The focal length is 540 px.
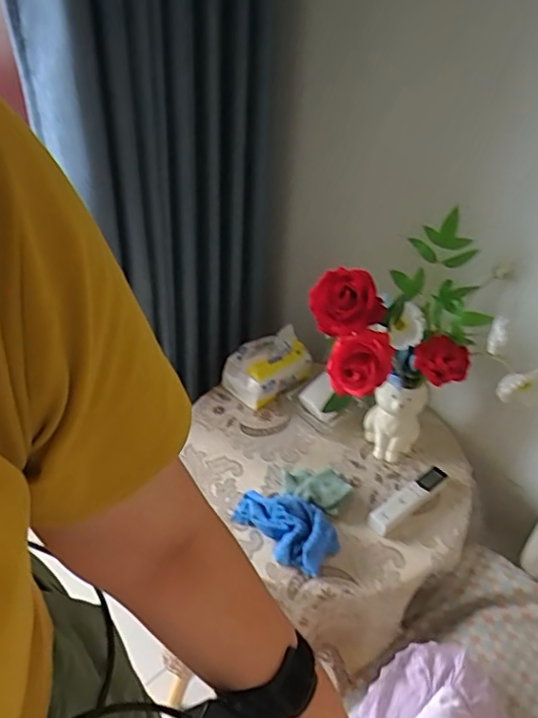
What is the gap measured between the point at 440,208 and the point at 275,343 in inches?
14.59

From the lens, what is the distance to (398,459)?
88.4cm

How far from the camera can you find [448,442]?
3.043 feet

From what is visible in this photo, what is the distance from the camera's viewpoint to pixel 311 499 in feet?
2.539

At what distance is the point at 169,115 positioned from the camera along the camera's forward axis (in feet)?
2.396

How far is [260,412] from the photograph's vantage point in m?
0.927

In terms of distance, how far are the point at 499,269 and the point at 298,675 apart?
60.9 cm

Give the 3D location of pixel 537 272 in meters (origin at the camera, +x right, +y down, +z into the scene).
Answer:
(0.375, -0.121, 0.756)

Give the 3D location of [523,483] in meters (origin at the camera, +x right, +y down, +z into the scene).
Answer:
(0.434, 0.213, 0.919)

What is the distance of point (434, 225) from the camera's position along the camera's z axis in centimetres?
72.8

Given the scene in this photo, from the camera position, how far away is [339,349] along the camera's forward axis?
49.4 cm

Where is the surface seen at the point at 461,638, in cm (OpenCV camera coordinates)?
(25.5, 37.0, 71.1)

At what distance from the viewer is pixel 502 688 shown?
647mm

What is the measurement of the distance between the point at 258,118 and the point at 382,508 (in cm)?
60.2

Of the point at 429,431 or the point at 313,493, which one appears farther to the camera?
the point at 429,431

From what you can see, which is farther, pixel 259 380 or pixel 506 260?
pixel 259 380

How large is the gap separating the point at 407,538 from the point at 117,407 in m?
0.661

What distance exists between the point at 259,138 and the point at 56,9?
325mm

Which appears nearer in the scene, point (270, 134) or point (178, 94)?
point (178, 94)

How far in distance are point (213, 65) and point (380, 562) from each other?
0.709m

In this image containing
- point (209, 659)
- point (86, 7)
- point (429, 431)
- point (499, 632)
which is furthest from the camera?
point (429, 431)

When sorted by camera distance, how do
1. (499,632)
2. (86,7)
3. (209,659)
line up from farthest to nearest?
(499,632) > (86,7) > (209,659)

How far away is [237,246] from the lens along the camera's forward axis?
36.78 inches
